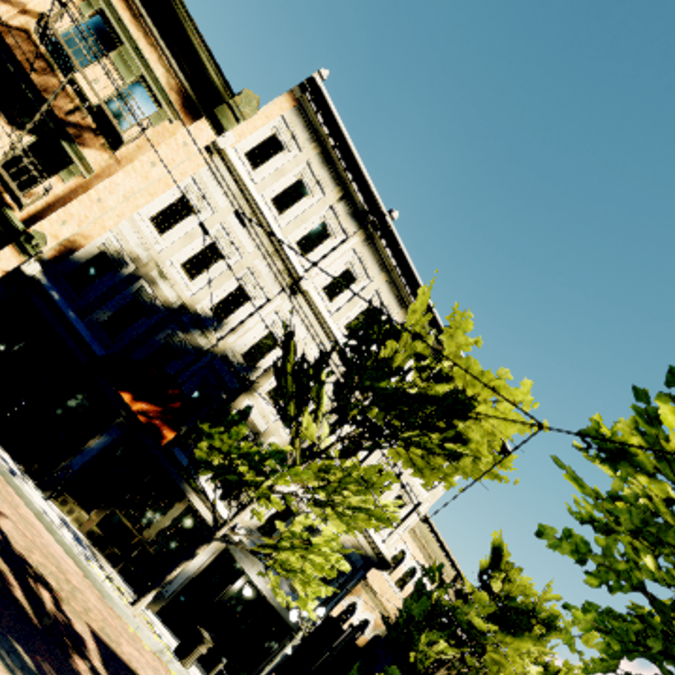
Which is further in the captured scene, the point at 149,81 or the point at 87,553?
the point at 149,81

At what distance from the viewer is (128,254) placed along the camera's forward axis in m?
17.0

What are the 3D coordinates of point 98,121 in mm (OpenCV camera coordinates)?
(-6554, -5837, 16173)

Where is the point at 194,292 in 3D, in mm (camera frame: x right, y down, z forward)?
(-4470, -1354, 18251)

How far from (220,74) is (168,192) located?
3.59 meters

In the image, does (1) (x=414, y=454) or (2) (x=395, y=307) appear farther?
(2) (x=395, y=307)

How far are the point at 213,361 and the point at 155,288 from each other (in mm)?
2913

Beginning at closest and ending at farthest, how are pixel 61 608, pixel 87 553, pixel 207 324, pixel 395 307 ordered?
pixel 61 608 → pixel 87 553 → pixel 207 324 → pixel 395 307

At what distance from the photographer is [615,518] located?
6.34m

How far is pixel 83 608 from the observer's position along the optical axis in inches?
380

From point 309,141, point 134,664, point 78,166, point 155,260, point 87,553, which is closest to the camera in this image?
point 134,664

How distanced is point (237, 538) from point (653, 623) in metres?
14.0

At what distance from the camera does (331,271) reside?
21.1 meters

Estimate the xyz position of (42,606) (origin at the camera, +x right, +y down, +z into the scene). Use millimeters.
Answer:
(-3929, 3568, 7373)

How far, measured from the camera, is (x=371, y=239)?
21.7 m

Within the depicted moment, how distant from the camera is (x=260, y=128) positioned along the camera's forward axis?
1933 cm

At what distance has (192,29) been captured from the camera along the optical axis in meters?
16.8

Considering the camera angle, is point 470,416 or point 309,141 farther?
point 309,141

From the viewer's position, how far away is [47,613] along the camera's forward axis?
7338 millimetres

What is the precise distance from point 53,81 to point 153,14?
11.4 ft

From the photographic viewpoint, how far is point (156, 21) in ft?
55.4

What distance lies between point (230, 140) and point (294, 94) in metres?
2.88

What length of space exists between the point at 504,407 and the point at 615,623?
6089 mm
